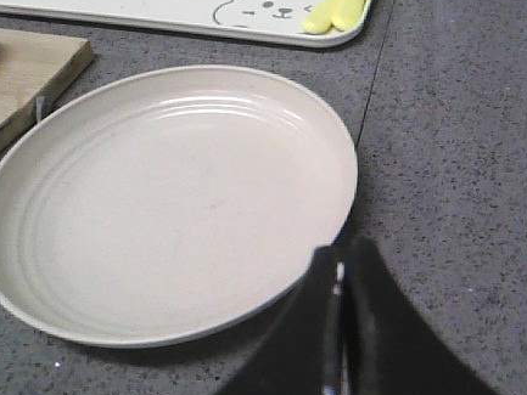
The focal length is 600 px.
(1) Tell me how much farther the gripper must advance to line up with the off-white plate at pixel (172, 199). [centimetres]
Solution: 20.6 cm more.
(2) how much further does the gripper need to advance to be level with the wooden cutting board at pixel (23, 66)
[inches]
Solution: 12.2 in from the fingertips.
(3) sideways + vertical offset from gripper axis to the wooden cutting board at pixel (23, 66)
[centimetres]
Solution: The gripper should go 22.6 cm left and 3.9 cm down.
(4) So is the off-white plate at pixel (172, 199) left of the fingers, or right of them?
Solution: I'm going with left.
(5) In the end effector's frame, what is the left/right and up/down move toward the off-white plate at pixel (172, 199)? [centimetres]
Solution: Aligning the claw with the off-white plate at pixel (172, 199) in gripper coordinates takes 10.0 cm left and 8.9 cm down.
